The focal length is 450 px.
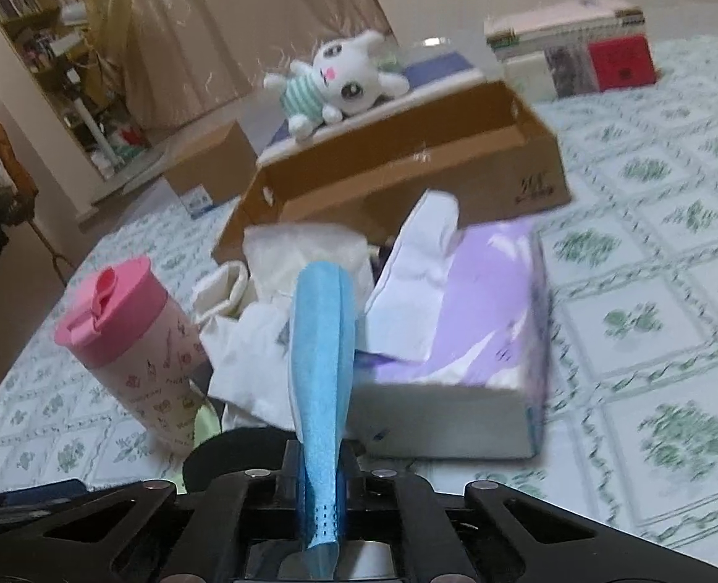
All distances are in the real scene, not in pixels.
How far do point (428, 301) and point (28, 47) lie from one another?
99.23 inches

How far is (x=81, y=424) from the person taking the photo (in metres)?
0.42

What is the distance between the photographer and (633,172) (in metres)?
0.37

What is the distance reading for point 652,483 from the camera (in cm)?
17.4

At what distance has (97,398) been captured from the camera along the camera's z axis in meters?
0.45

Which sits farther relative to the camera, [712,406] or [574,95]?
[574,95]

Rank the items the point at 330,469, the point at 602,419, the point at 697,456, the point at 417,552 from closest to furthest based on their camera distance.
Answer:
the point at 417,552 < the point at 330,469 < the point at 697,456 < the point at 602,419

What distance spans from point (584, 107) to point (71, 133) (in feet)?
6.88

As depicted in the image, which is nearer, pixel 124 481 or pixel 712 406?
pixel 712 406

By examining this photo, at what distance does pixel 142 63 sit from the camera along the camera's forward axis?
79.11 inches

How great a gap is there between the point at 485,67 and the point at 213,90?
5.756ft

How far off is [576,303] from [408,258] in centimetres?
12.0

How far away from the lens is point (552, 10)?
59.2 centimetres

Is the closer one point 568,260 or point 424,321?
point 424,321

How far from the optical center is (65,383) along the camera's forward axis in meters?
0.51

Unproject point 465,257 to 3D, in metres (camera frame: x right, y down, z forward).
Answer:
(0.059, -0.020, 0.251)

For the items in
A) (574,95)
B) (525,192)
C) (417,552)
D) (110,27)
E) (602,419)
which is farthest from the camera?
(110,27)

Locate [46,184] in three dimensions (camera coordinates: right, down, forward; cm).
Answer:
(-129.5, -49.1, 158.8)

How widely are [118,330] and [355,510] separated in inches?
9.23

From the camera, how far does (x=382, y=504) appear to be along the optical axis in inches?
3.47

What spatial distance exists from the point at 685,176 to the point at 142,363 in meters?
0.47

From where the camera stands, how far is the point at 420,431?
223mm

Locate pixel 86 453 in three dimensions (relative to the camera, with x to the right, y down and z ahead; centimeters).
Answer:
(-26.4, 15.3, 37.2)
